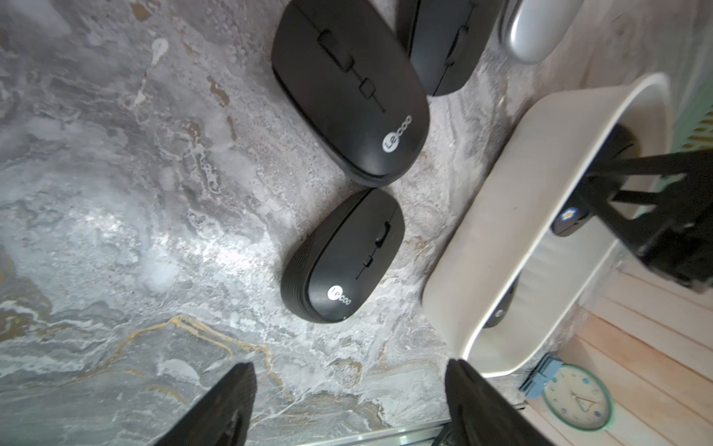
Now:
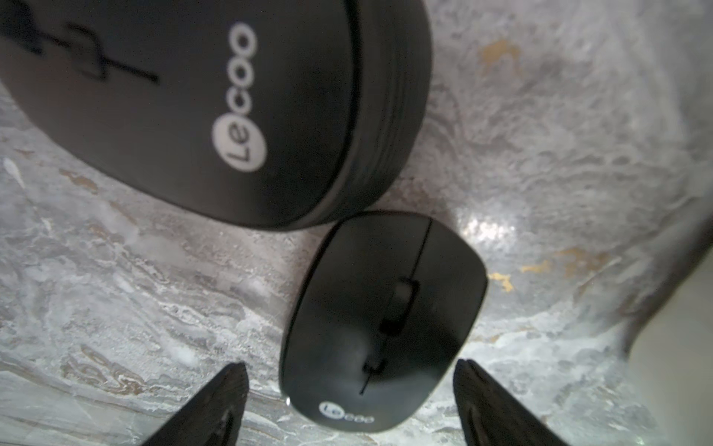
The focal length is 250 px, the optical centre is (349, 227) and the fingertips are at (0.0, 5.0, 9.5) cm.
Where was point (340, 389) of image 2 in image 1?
[346, 276]
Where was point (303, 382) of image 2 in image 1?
[326, 271]
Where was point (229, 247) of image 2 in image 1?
[289, 184]
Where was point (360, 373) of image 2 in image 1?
[360, 266]
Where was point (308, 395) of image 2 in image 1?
[326, 281]
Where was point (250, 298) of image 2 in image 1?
[275, 226]
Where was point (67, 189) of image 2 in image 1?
[200, 90]
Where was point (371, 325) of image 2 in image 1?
[372, 241]
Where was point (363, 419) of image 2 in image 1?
[347, 300]
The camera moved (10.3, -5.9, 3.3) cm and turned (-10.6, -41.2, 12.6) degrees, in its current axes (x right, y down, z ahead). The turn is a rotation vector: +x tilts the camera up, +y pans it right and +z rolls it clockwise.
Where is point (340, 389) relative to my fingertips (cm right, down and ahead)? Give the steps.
Match in image 1: (346, 276)
Lens distortion: small
With the camera's turn undone = (346, 276) rotated by (10.6, 41.2, -12.6) degrees = (569, 210)
Disparity in x = 569 − 340 = 229 px
Pixels from centre = 569 − 349 = 220 px
Depth = (focal length × move right − pixels from centre × move ahead) / disparity = (250 × 10.3 − 220 × 3.3) / 229 = (2575 − 726) / 229 = 1849 / 229 = 8.1 cm
Right of the camera ≈ -0.3 cm
Down from the camera ≈ 4.9 cm
Offset = (right, down, depth) − fingertips = (-0.3, 4.9, 8.1) − (0.0, 5.0, 9.5) = (-0.3, -0.1, -1.4) cm
Between the fingers? yes
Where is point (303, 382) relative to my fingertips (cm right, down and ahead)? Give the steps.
Match in image 1: (326, 271)
Lens distortion: small
With the camera's turn undone = (326, 271) rotated by (10.6, 41.2, -12.6) degrees = (536, 208)
Disparity in x = 536 − 303 = 233 px
Pixels from centre = 536 − 349 = 187 px
Depth = (focal length × move right − pixels from centre × move ahead) / disparity = (250 × 10.3 − 187 × 3.3) / 233 = (2575 − 617.1) / 233 = 1957.9 / 233 = 8.4 cm
Right of the camera ≈ -1.6 cm
Down from the camera ≈ 4.9 cm
Offset = (right, down, depth) − fingertips = (-1.6, 4.9, 8.4) − (0.0, 5.0, 9.5) = (-1.6, -0.1, -1.1) cm
Between the fingers? yes
